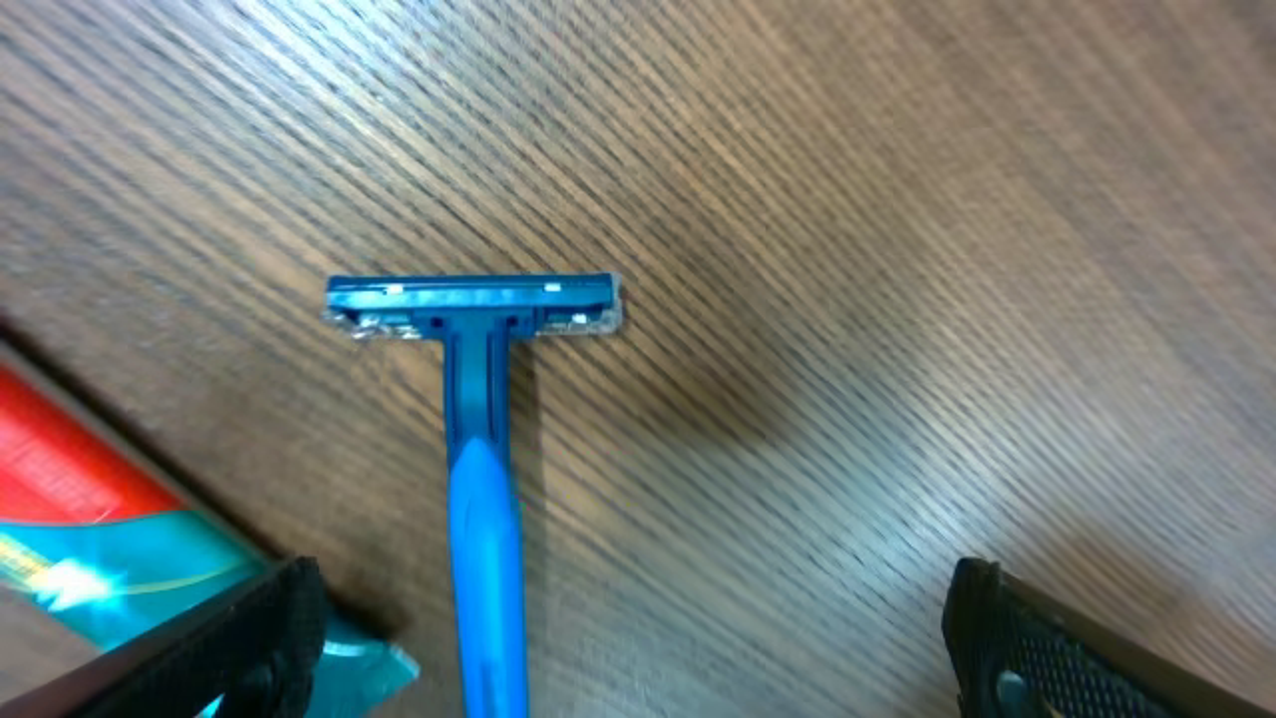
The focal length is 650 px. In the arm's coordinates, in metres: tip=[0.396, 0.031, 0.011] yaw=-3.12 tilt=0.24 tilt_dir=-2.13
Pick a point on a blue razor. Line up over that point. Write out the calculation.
Blue razor: at (475, 312)
Where the gripper would land: (616, 511)
Offset right in the picture ~ -0.022 m
Offset up in the picture ~ 0.039 m
Picture right, in the arm's axes = (cos(yaw), sin(yaw)) = (cos(-3.12), sin(-3.12)) = (-1.000, -0.022)
Picture up, in the arm's axes = (-sin(yaw), cos(yaw)) = (0.022, -1.000)
Move = offset right * picture right + offset up * picture up = -0.022 * (-1.000, -0.022) + 0.039 * (0.022, -1.000) = (0.023, -0.039) m
Goal = tip + move = (0.396, 0.031) + (0.023, -0.039) = (0.419, -0.008) m
Length of the move = sqrt(0.023**2 + (-0.039)**2) = 0.045 m
Lined up before moving (within 0.02 m)? 0.045 >= 0.02, so no
